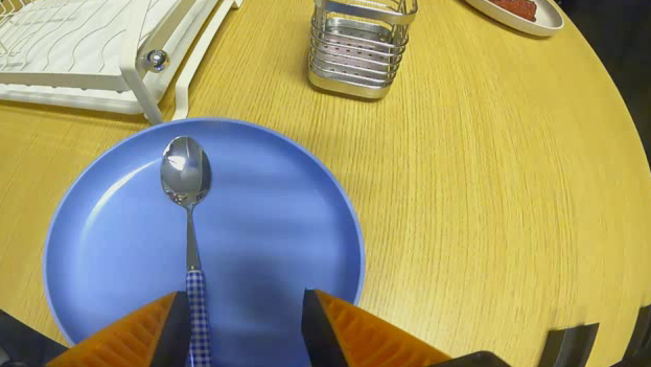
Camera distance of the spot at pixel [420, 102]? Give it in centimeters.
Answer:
From the lens, the spot at pixel [420, 102] is about 28.4 centimeters away.
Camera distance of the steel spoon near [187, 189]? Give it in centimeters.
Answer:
From the lens, the steel spoon near [187, 189] is about 21.1 centimeters away.
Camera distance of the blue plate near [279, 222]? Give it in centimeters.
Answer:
From the lens, the blue plate near [279, 222] is about 21.2 centimeters away.
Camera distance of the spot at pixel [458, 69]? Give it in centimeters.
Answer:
From the lens, the spot at pixel [458, 69] is about 31.2 centimeters away.
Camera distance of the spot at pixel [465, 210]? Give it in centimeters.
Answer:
From the lens, the spot at pixel [465, 210] is about 23.5 centimeters away.
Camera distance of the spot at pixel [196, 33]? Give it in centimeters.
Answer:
From the lens, the spot at pixel [196, 33] is about 30.5 centimeters away.
